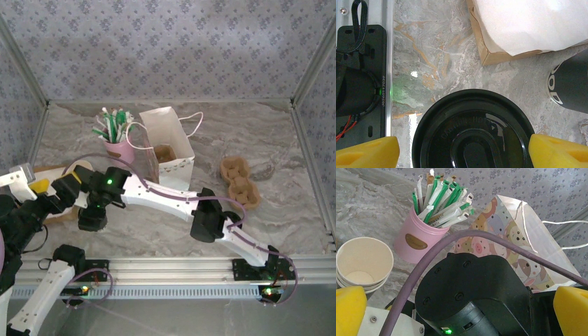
Measured from the fingertips, the white paper bag at (527, 240) is 286 millimetres away.
